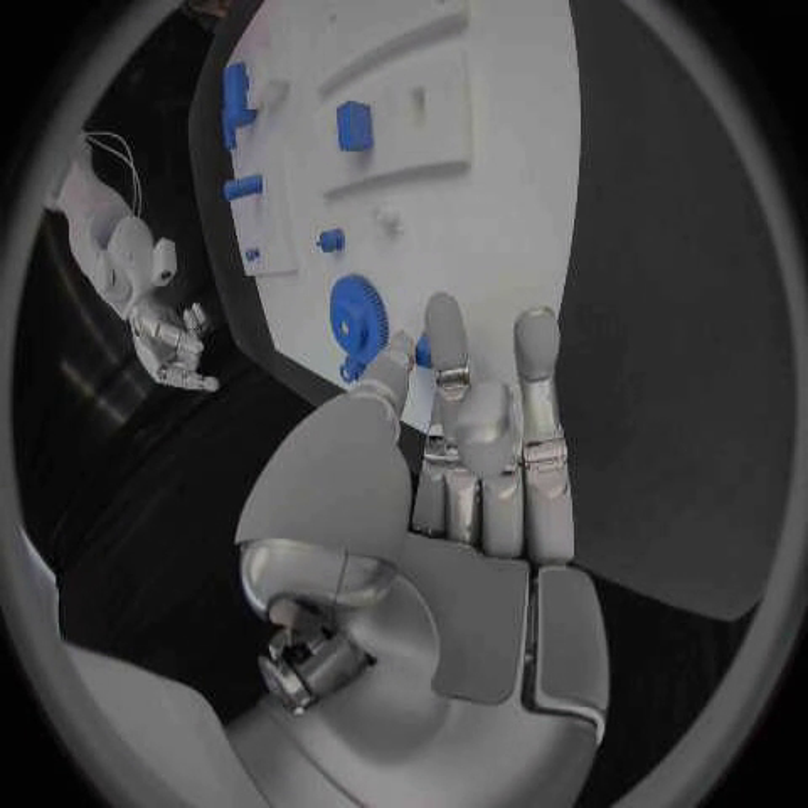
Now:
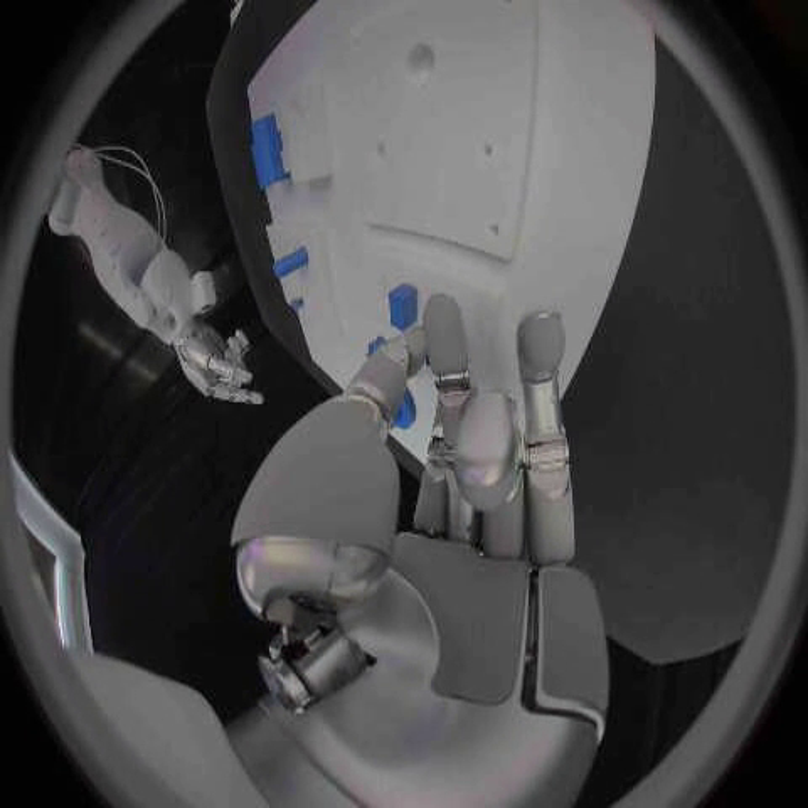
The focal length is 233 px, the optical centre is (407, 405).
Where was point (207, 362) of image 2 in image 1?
[157, 329]
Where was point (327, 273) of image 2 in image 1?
[282, 190]
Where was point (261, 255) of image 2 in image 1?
[227, 244]
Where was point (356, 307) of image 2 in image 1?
[310, 215]
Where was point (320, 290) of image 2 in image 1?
[274, 216]
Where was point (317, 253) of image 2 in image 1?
[272, 169]
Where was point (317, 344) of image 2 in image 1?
[276, 318]
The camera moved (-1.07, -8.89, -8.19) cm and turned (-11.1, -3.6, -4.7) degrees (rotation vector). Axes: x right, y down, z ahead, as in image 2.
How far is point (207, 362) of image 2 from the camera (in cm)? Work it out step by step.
Match in image 1: (157, 329)
Lens distortion: too large to triangulate
Depth ~ 27.2 cm
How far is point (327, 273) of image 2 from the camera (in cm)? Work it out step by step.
Match in image 1: (282, 190)
Lens distortion: too large to triangulate
Depth ~ 21.6 cm
